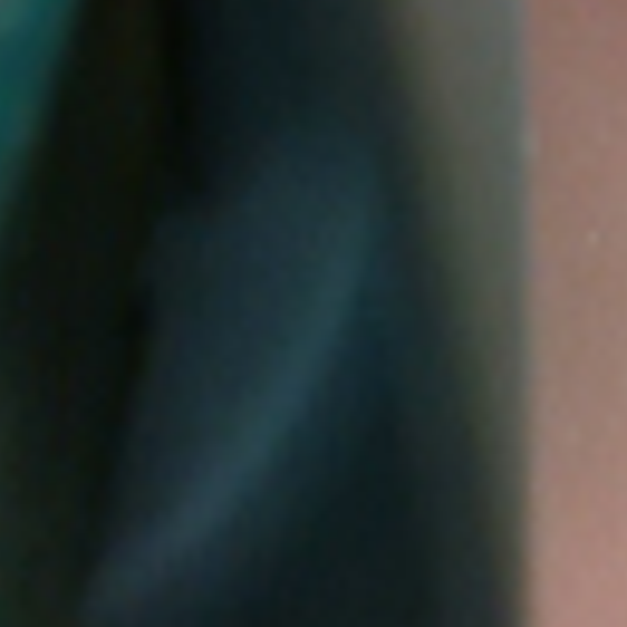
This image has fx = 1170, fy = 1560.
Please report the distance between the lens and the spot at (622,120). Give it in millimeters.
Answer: 106
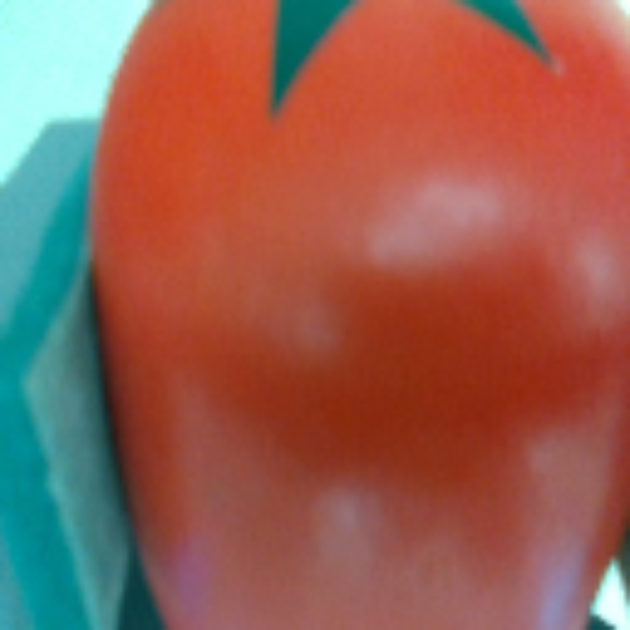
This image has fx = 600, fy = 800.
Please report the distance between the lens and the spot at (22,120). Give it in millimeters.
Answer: 199
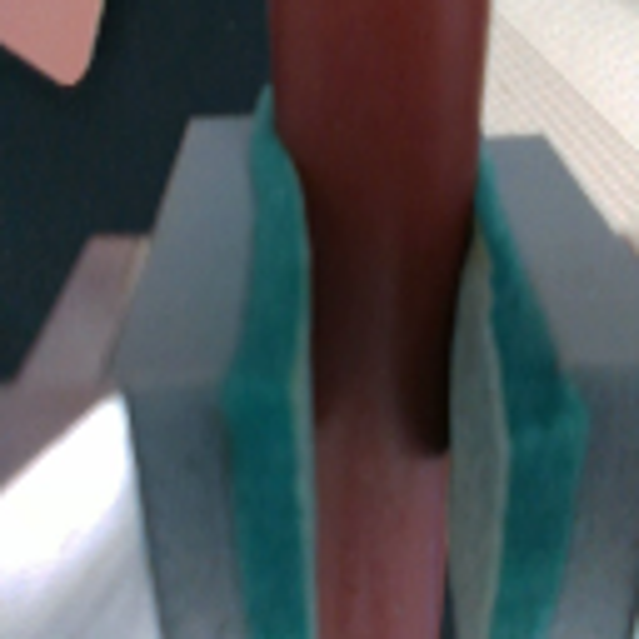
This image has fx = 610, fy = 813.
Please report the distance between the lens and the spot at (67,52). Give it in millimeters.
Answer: 314
